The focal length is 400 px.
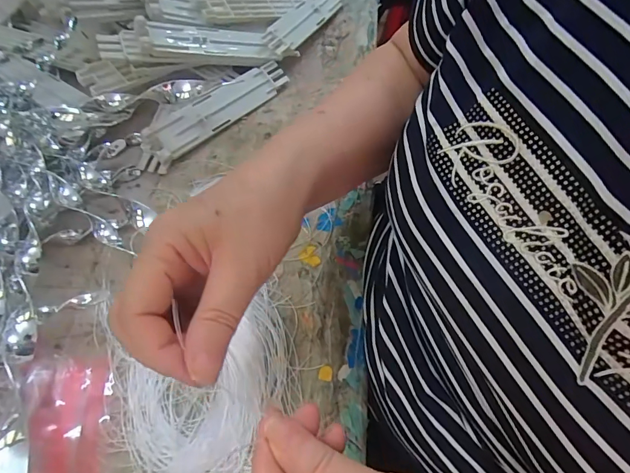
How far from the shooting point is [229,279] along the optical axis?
18.7cm

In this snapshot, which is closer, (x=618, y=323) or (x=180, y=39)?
(x=618, y=323)

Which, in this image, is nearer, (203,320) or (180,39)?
(203,320)

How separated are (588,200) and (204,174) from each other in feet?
1.104

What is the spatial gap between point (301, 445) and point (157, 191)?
0.987 ft

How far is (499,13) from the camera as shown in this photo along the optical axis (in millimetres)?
196

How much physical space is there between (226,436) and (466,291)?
0.195 m

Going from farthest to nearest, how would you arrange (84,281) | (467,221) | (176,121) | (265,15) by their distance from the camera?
(265,15) > (176,121) > (84,281) > (467,221)

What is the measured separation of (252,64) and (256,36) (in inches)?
1.41

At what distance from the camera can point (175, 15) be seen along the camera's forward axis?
0.436 metres

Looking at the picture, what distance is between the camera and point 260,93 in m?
0.454

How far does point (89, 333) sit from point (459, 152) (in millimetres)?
309

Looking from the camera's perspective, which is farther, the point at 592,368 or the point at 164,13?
the point at 164,13

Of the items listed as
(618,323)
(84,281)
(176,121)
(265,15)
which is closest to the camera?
(618,323)

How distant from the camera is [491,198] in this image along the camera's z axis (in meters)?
0.193

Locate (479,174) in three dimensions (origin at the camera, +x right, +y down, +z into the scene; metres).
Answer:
(0.082, -0.031, 0.197)

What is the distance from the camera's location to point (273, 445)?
0.570ft

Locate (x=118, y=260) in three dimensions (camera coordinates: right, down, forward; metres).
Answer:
(-0.175, 0.021, 0.353)

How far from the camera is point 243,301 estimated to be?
0.617 ft

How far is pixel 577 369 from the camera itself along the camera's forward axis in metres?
0.167

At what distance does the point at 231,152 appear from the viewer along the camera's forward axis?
420 mm

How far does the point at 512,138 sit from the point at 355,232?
0.204m

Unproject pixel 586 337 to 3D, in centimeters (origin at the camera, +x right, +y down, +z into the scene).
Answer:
(11.0, 4.1, 16.2)
